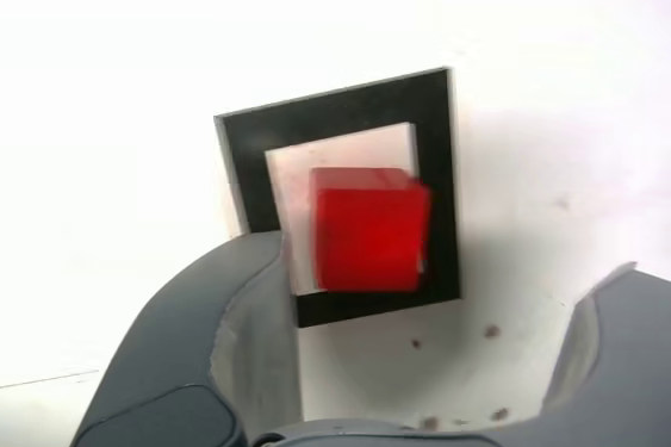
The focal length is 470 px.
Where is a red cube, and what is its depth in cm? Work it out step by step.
Pixel: (370, 210)
Edge pixels: (314, 230), (426, 230)
Size in pixels = 426 - 314 = 112 px
Actual size ≈ 4.2 cm
Depth = focal length · actual size / size in pixels = 470 · 4.2 / 112 = 17.6 cm
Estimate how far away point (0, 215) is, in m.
0.210
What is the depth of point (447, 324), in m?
0.235
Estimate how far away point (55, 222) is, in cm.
21.1
